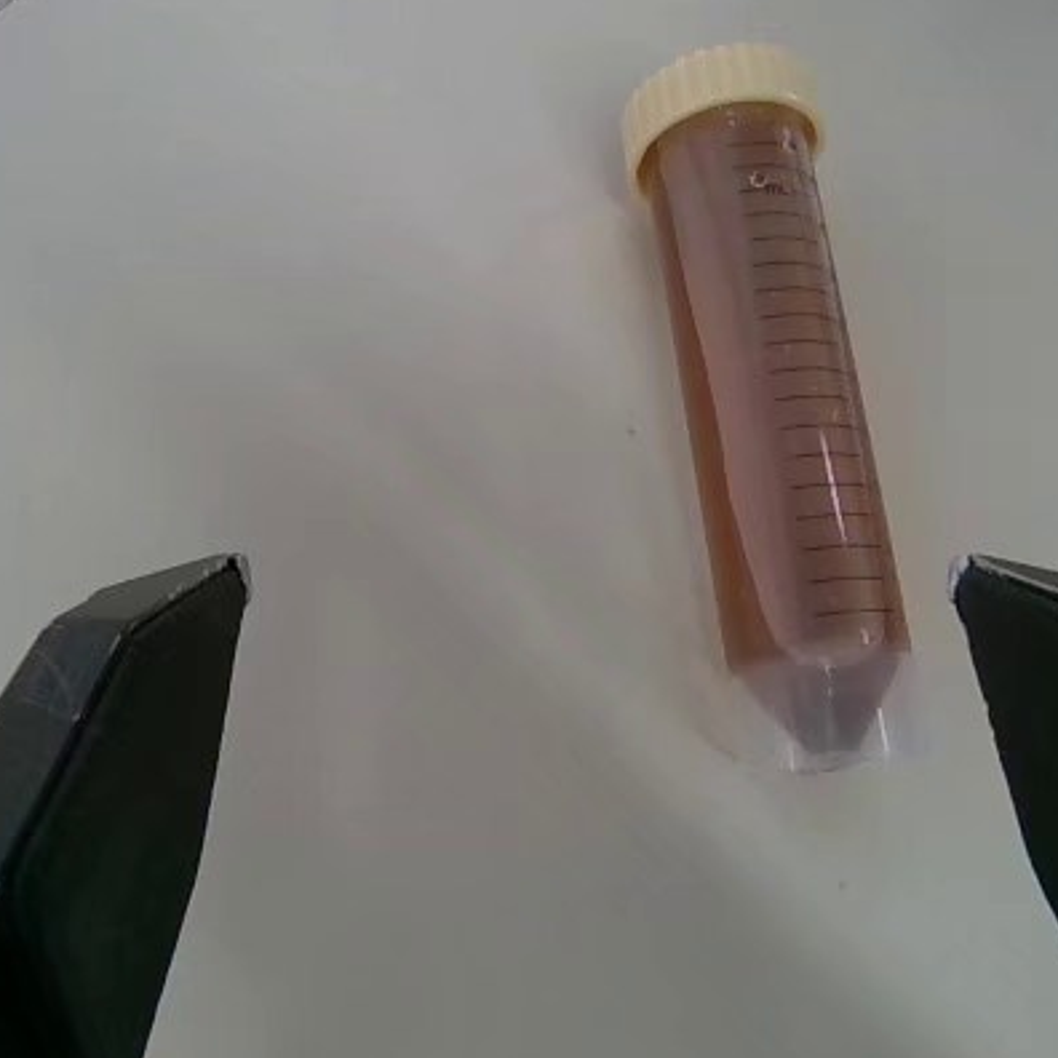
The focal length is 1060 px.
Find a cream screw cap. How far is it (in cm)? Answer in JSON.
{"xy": [741, 70], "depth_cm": 17.9}
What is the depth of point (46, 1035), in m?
0.063
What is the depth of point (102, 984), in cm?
6.7
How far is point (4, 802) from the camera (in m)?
0.062
